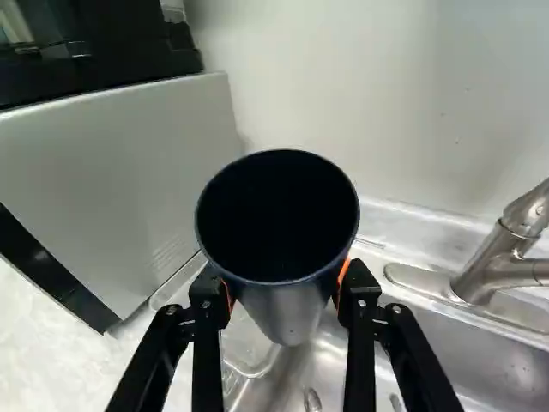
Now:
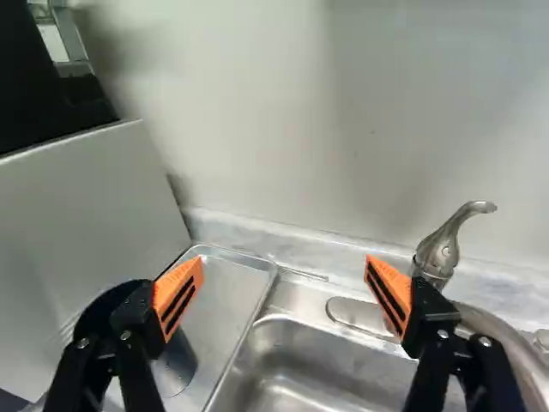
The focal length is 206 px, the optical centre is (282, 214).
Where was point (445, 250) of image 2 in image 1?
[540, 209]
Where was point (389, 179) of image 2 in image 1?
[473, 141]
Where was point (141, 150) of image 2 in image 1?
[221, 102]
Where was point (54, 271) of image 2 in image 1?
[151, 203]
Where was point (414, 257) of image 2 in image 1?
[500, 219]
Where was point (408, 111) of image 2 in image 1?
[510, 65]
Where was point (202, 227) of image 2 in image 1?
hidden
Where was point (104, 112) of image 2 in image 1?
[193, 61]
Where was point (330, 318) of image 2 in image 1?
[389, 281]
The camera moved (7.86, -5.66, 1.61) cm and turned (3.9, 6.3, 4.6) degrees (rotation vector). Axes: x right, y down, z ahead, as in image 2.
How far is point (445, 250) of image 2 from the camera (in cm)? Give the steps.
Match in image 1: (540, 209)
Lens distortion: too large to triangulate
Depth by eye: about 25.0 cm
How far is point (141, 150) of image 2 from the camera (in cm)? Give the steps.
Match in image 1: (221, 102)
Lens distortion: small
Without the rotation = (221, 102) rotated by (-3.9, -6.3, -4.6) degrees = (190, 121)
Shift in x = 190 - 141 = 49 px
Pixels from centre = 190 - 282 = -92 px
Depth = (focal length * move right - pixels from centre * move ahead) / shift = (206 * 7.86 - (-92) * 1.61) / 49 = (1619.16 - (-148.12)) / 49 = 1767.28 / 49 = 36.1 cm
